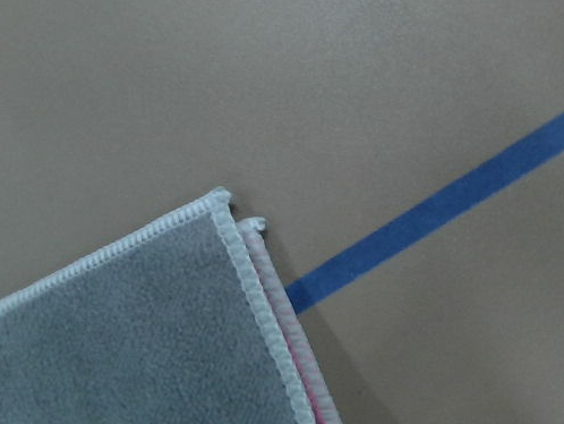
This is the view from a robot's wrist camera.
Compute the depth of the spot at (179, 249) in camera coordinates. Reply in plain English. The spot at (179, 249) sits about 18 centimetres away.
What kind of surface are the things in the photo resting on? A plain, smooth brownish-grey surface
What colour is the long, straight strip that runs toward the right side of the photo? The strip is blue.
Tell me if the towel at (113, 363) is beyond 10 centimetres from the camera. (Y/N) Y
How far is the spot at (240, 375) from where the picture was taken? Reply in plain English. Close to 17 centimetres.
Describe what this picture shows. A grey cloth with pale stitched edges lies on top of another cloth with a pinkish edge, next to a strip of blue tape on a plain surface.
